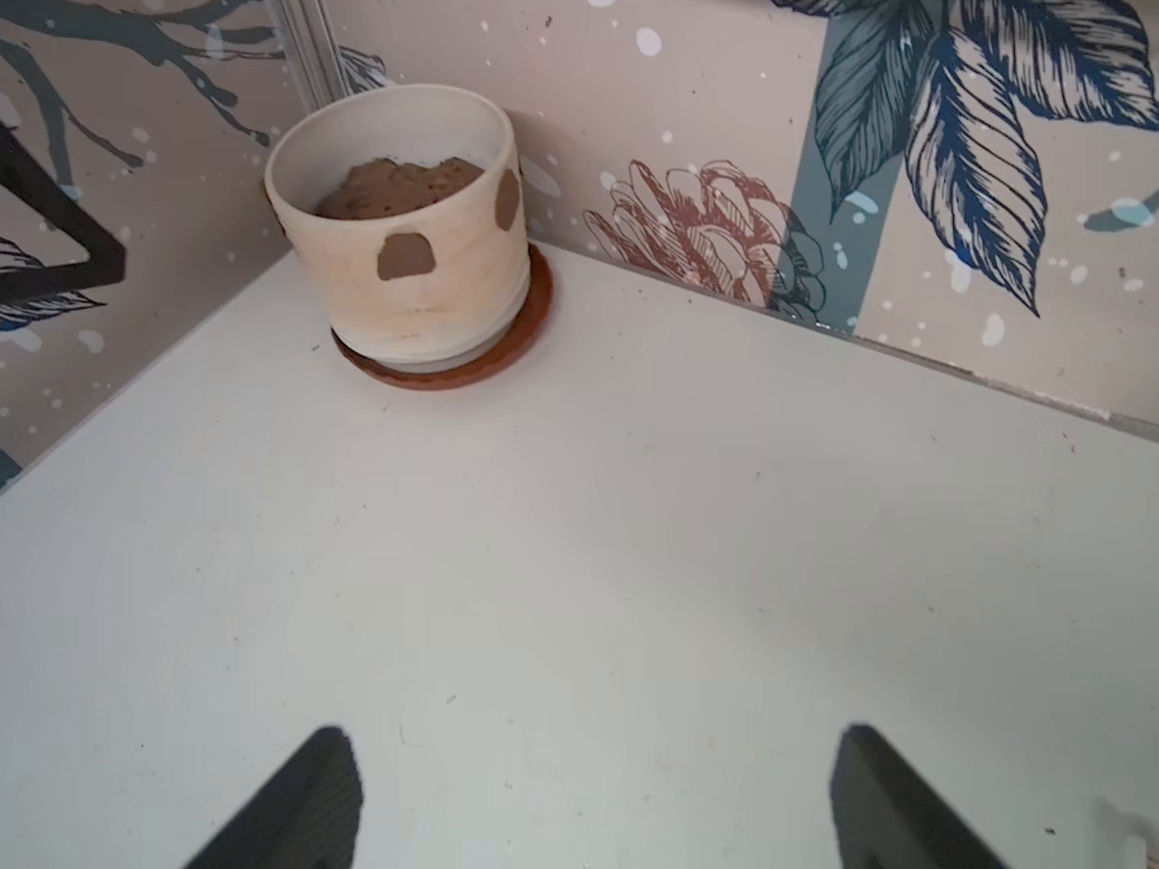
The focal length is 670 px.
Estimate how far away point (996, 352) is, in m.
0.614
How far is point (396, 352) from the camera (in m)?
0.583
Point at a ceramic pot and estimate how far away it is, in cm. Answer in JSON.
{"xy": [421, 282], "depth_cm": 52.7}
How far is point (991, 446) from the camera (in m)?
0.553
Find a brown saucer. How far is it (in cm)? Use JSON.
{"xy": [521, 332], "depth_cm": 63.1}
